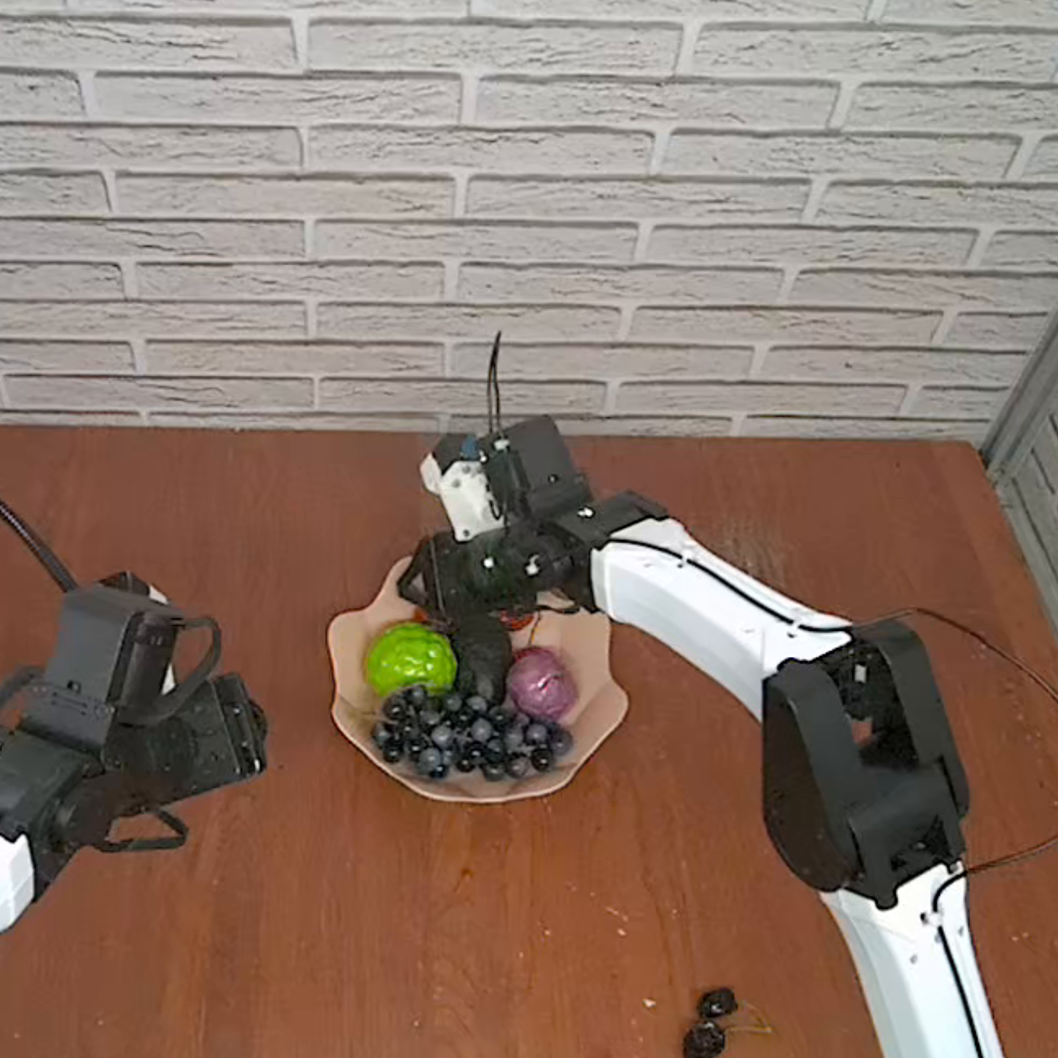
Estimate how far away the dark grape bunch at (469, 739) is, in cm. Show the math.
Edges: (370, 725), (568, 753)
True span ≈ 16.2 cm
Apparent span = √((568 - 370)² + (753 - 725)²) = 200 px
Focal length ≈ 1180 px
Depth = focal length × true span / apparent span = 1180 × 16.2 / 200 = 95.6 cm
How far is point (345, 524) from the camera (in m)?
1.185
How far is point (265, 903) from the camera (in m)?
0.925
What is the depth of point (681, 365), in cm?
121.7
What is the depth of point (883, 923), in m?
0.631
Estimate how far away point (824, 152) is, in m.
1.039
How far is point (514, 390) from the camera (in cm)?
123.8
